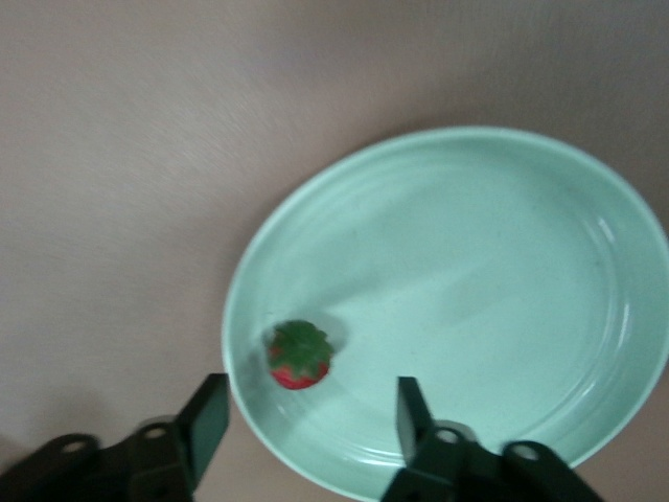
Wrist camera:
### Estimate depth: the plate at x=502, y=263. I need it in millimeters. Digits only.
183

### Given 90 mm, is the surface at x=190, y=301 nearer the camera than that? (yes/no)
no

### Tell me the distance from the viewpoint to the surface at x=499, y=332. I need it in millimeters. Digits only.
197

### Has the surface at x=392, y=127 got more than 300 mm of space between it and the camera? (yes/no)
no

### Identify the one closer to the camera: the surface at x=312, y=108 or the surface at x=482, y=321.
surface at x=312, y=108

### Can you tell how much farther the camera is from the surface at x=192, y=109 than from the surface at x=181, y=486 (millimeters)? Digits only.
78

